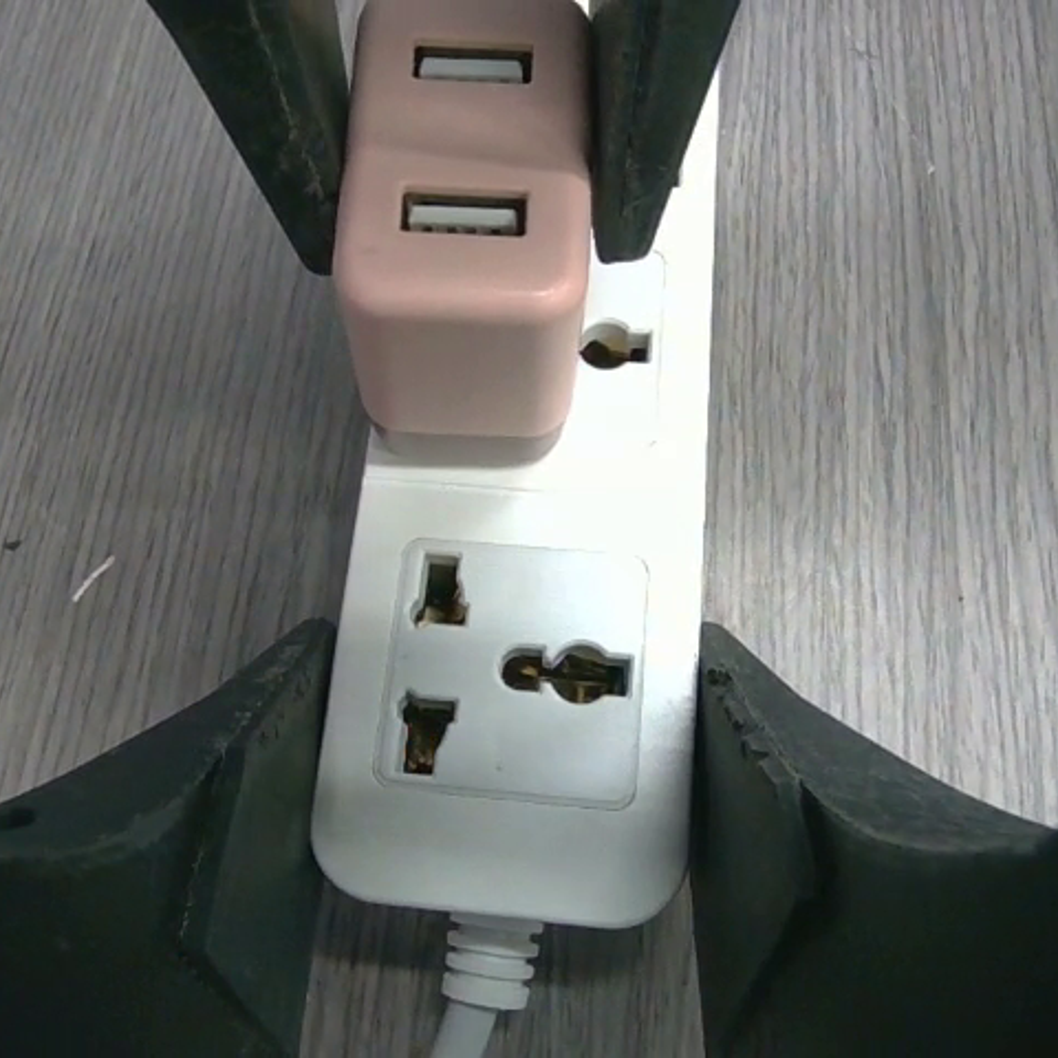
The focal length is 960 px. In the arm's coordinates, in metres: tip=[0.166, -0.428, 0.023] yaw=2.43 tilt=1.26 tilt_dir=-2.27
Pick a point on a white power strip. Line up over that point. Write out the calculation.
White power strip: at (508, 728)
Spot straight below the gripper: (501, 649)
Gap right in the image: about 0.003 m
Gap up in the image: about -0.017 m
Image right, in the arm's axes = (cos(yaw), sin(yaw)) = (cos(2.43), sin(2.43)) = (-0.757, 0.653)
Image up, in the arm's axes = (-sin(yaw), cos(yaw)) = (-0.653, -0.757)
Move = gap right * image right + gap up * image up = 0.003 * (-0.757, 0.653) + (-0.017) * (-0.653, -0.757) = (0.009, 0.015) m
New position = tip + move = (0.166, -0.428) + (0.009, 0.015) = (0.175, -0.413) m
Length of the move = sqrt(0.009^2 + 0.015^2) = 0.017 m
Lined up already (within 0.02 m)? 0.017 < 0.02, so yes
